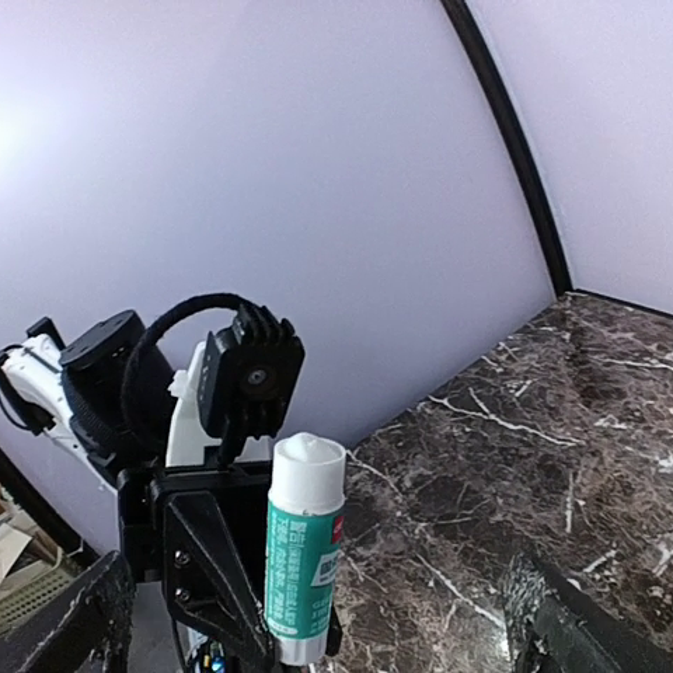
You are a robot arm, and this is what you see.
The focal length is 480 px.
In this gripper-camera shot, is the glue stick near [306, 498] positioned more than 80 mm from the fingertips, measured point to point?
A: Yes
B: No
B
Would the gripper's fingertips pass the small white cap near [309, 461] on a forward move of 20 mm?
A: Yes
B: No
B
